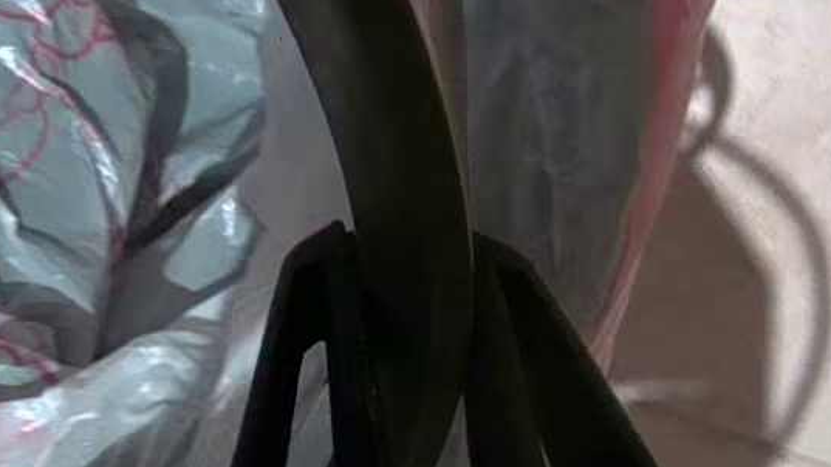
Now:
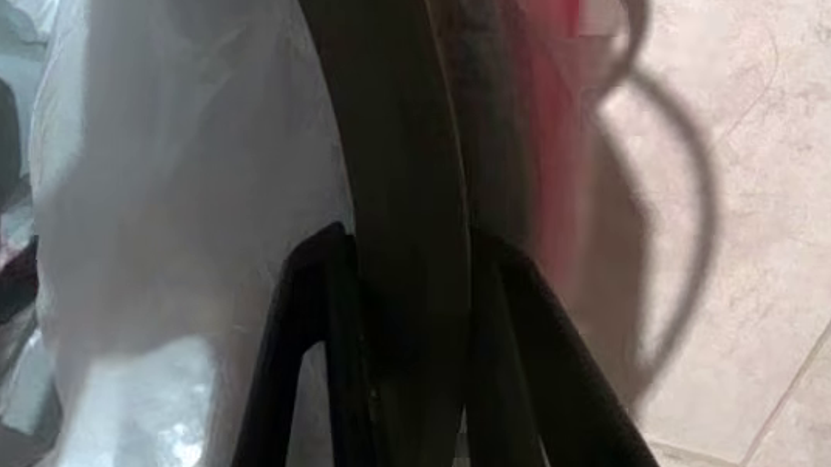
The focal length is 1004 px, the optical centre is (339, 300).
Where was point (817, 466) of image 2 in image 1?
out of view
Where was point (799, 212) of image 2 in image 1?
out of view
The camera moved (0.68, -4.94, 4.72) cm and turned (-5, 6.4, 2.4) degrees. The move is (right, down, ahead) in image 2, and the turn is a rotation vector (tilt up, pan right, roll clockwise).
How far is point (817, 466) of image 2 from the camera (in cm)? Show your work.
Match in image 1: out of view, so can't triangulate
Depth by eye ≈ 48.1 cm
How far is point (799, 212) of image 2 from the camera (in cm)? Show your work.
Match in image 1: out of view, so can't triangulate
Depth by eye ≈ 41.9 cm
